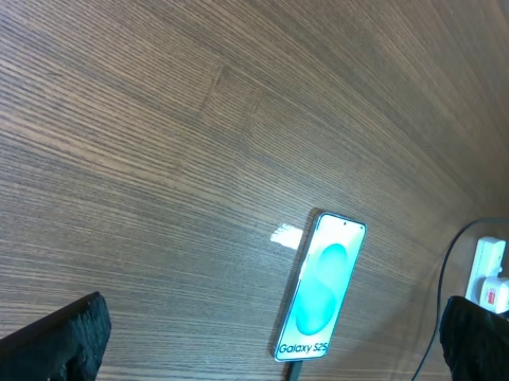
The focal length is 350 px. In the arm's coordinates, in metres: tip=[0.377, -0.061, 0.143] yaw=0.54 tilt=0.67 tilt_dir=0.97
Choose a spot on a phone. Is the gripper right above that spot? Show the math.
Phone: pixel (337, 236)
Going straight down, the gripper lands at: (134, 203)
Gap right in the image ≈ 0.180 m
Gap up in the image ≈ -0.053 m
Image right, in the arm's axes = (cos(yaw), sin(yaw)) = (cos(0.54), sin(0.54)) = (0.858, 0.514)
Image up, in the arm's axes = (-sin(yaw), cos(yaw)) = (-0.514, 0.858)
Move = gap right × image right + gap up × image up = 0.180 × (0.858, 0.514) + (-0.053) × (-0.514, 0.858) = (0.182, 0.047) m
New position = tip + move = (0.377, -0.061) + (0.182, 0.047) = (0.559, -0.014) m
Distance to move = √(0.182² + 0.047²) = 0.188 m
Lined up (within 0.02 m)? 0.188 ≥ 0.02, so no
